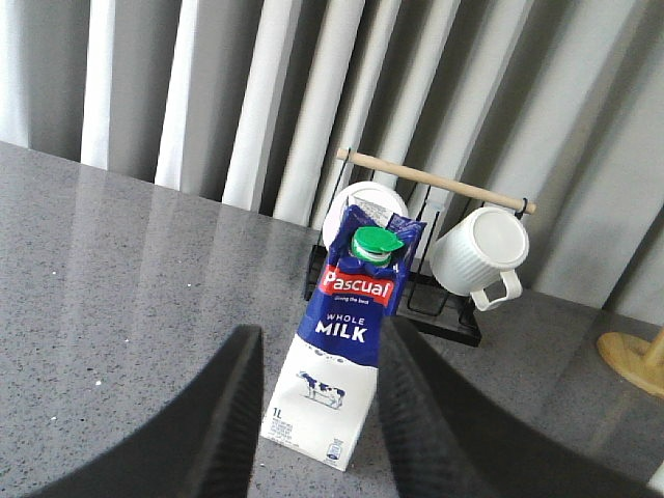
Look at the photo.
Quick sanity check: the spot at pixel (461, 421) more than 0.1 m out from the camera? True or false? false
